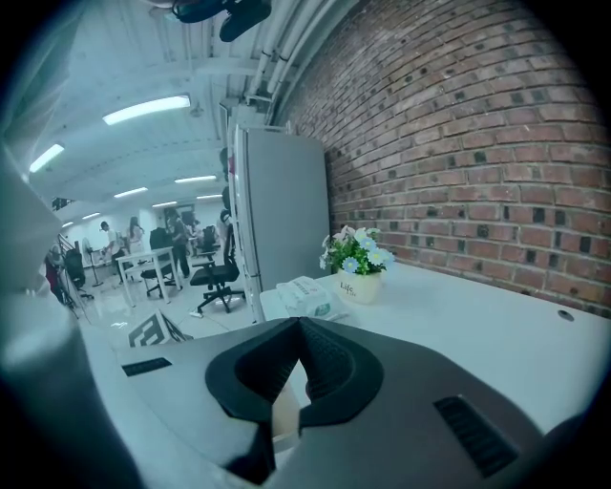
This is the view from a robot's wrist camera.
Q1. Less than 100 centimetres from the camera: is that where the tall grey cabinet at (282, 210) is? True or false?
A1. True

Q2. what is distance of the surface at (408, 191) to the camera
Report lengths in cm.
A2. Looks like 50.0 centimetres.

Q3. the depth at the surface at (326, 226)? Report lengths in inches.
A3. Somewhere near 36.2 inches.

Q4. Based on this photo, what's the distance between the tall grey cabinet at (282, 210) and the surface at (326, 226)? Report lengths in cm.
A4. They're about 30.7 centimetres apart.

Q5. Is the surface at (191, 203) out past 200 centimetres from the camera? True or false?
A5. True

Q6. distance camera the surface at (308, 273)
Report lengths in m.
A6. Depth: 0.910 metres.

